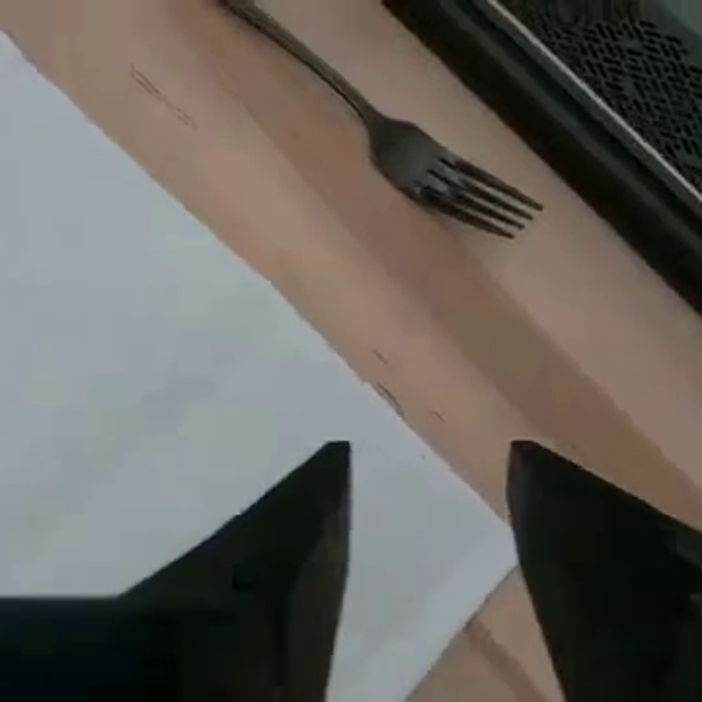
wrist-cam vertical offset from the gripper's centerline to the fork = 0.032 m up
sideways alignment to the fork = 0.019 m to the right
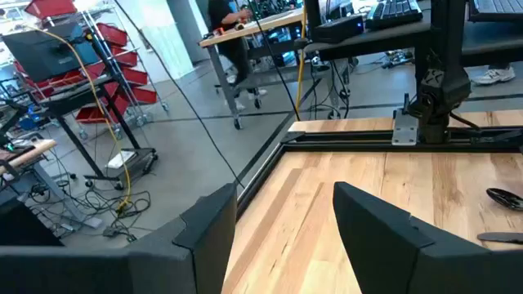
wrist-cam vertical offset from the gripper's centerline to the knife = 0.194 m down
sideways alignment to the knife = 0.337 m to the right
